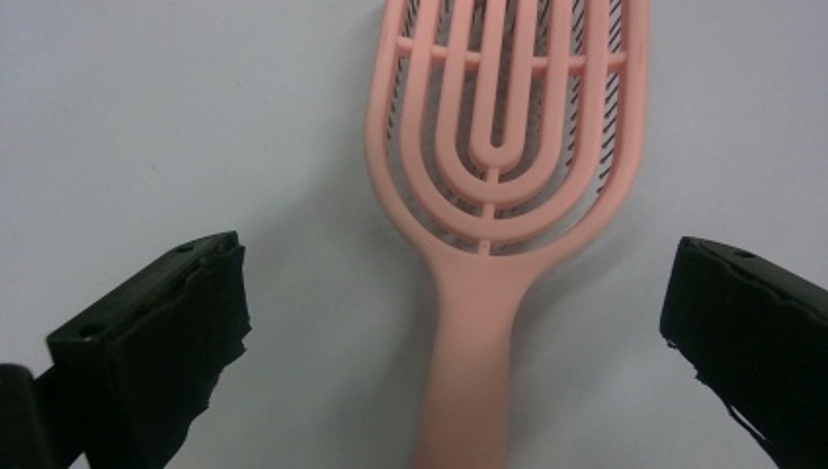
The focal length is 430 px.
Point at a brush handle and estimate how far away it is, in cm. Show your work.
Position in the image: (463, 421)
Endpoints: (431, 372), (509, 378)
Size in the image = sqrt((509 - 431)^2 + (378 - 372)^2) = 78 px
Real size ≈ 2.0 cm
Distance from the camera = focal length * real size / size in the image = 430 * 2.0 / 78 = 11.0 cm
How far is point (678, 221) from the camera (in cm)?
13.4
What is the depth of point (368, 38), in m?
0.162
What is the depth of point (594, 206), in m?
0.109
